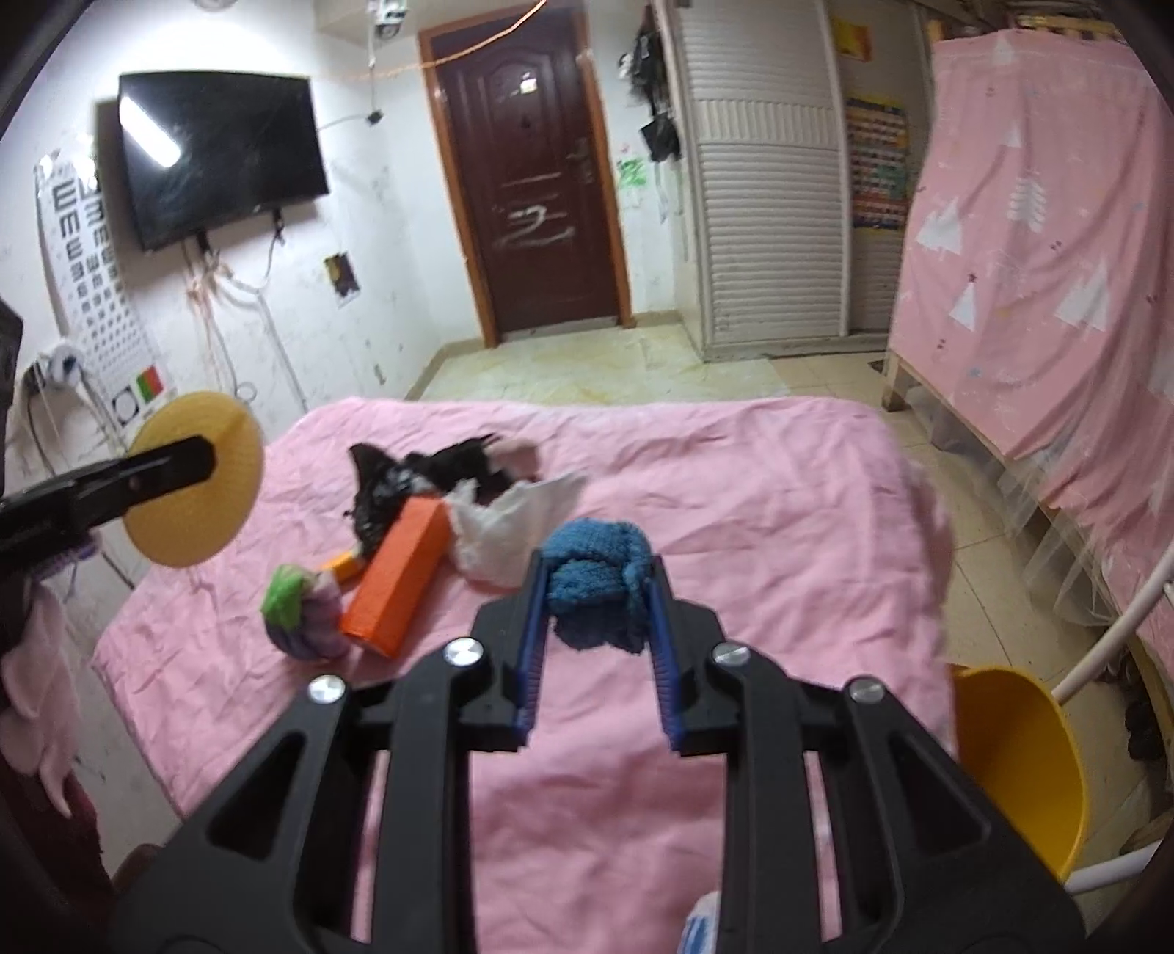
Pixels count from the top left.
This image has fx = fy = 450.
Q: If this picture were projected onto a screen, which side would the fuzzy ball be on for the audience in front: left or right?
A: left
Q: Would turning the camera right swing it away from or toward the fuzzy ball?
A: away from
